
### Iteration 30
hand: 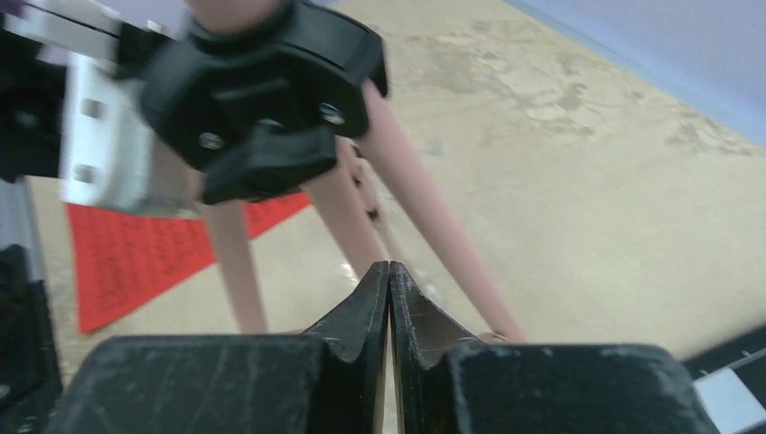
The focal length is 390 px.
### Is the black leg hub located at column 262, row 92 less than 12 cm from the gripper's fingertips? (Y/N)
Y


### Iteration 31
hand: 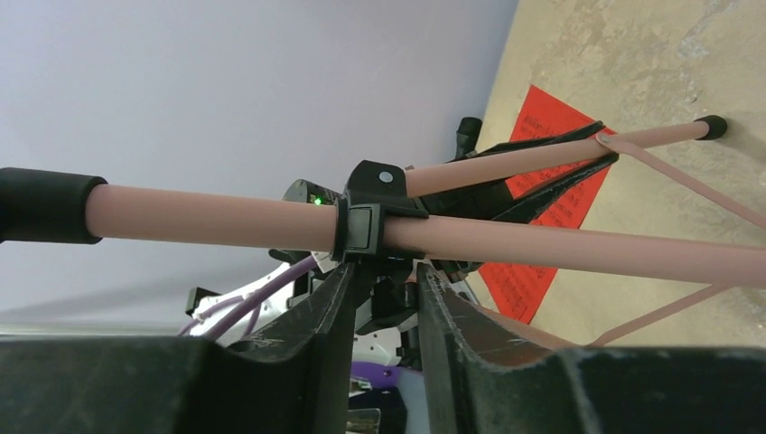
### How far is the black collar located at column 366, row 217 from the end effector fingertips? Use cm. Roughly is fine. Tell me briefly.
3 cm from the fingertips.

